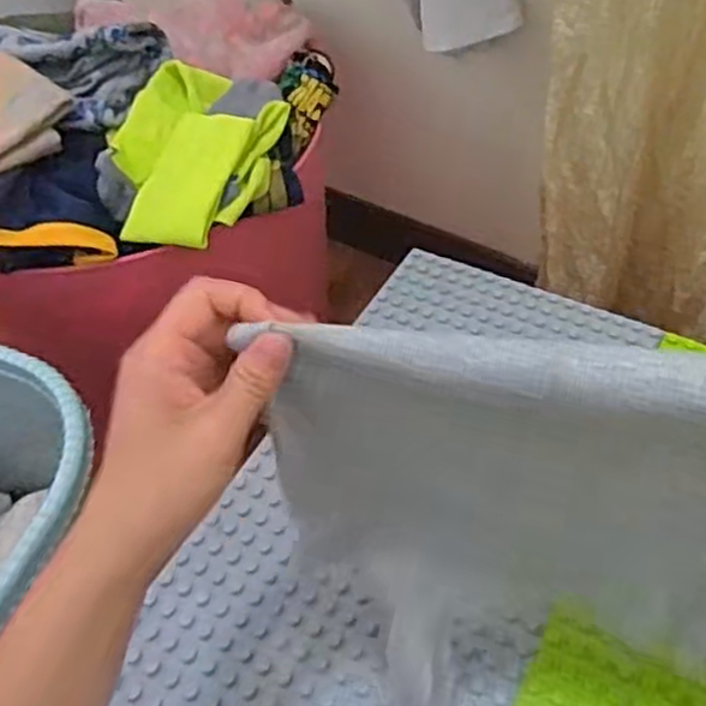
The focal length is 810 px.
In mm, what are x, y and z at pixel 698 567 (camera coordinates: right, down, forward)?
(173, 104, 400)

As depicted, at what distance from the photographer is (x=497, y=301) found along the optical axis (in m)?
0.730

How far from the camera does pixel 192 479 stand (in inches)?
14.49

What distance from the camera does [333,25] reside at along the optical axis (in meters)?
1.008

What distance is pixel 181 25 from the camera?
3.002ft

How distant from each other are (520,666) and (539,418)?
0.790 feet

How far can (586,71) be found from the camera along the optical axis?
2.217 ft

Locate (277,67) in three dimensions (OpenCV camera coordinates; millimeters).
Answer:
(-79, -316, 870)

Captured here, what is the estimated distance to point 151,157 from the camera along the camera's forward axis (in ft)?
2.622

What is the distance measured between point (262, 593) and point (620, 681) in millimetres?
243

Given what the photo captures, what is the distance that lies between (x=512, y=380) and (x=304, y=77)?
572 mm

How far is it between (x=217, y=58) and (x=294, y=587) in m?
0.578

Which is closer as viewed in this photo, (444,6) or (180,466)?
(180,466)

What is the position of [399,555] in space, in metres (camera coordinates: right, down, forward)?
(0.030, 0.109, 0.478)

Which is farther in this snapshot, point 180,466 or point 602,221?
point 602,221

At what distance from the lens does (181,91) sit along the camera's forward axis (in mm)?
820

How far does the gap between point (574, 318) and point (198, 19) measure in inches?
21.90

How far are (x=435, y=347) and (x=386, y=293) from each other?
394 mm

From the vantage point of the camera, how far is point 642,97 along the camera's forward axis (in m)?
0.702

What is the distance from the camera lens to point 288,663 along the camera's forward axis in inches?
22.46
